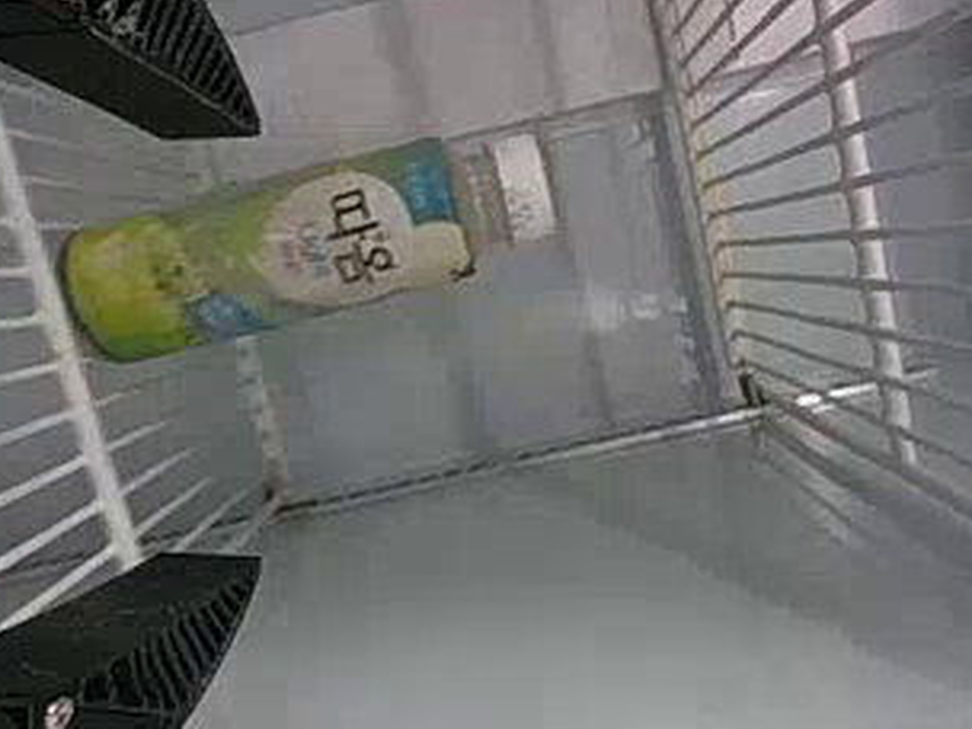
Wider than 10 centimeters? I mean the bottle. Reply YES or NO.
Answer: NO
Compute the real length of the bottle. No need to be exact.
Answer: I make the bottle about 16 centimeters.
